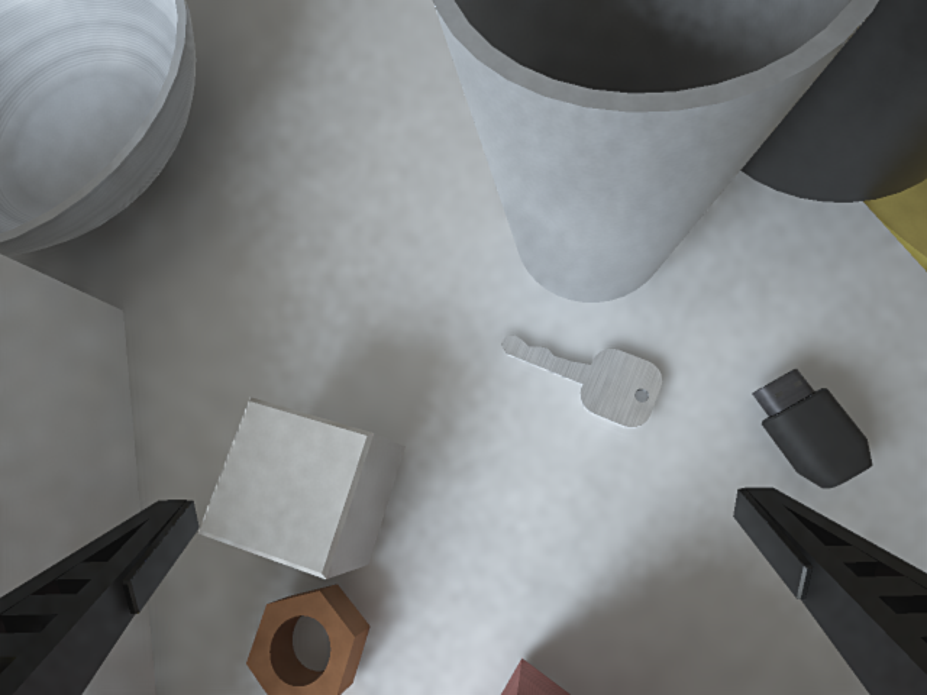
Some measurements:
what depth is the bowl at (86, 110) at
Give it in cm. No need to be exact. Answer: 21 centimeters
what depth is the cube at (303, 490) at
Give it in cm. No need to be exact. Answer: 13 centimeters
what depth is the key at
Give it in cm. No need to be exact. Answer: 16 centimeters
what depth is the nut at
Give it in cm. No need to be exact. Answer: 15 centimeters
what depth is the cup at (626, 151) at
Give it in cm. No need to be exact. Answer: 8 centimeters
